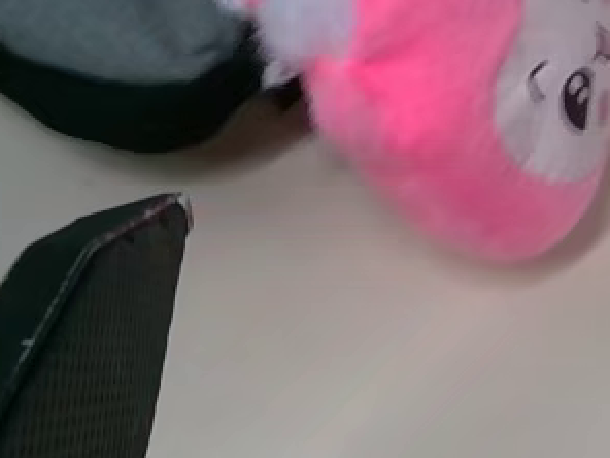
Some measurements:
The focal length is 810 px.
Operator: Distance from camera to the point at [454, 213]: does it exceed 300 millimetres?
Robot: No
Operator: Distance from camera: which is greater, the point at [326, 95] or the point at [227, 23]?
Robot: The point at [227, 23]
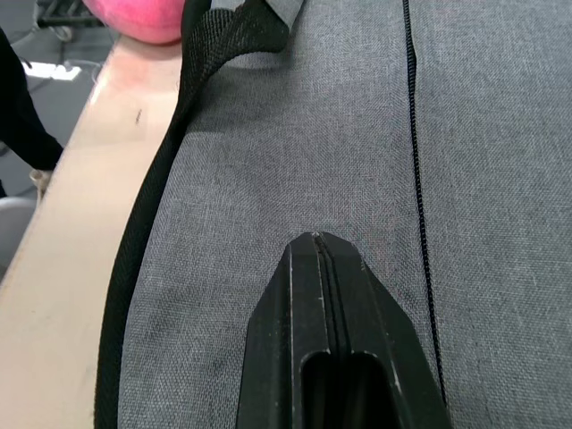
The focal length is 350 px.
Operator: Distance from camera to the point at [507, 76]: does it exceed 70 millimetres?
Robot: Yes
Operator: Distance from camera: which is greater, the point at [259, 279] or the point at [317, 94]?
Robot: The point at [317, 94]
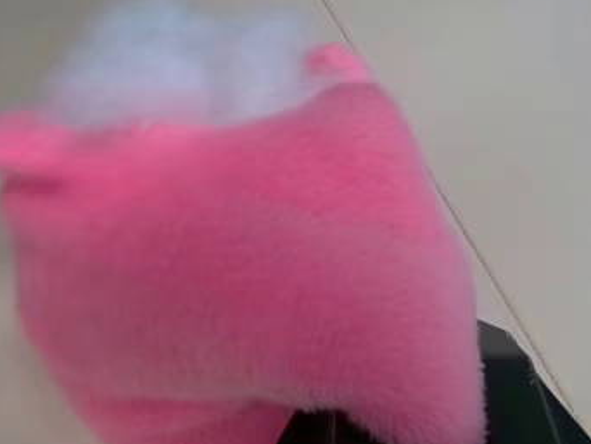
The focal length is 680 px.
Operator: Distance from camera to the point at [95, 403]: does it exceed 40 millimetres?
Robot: Yes
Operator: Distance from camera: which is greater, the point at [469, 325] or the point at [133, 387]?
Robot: The point at [133, 387]
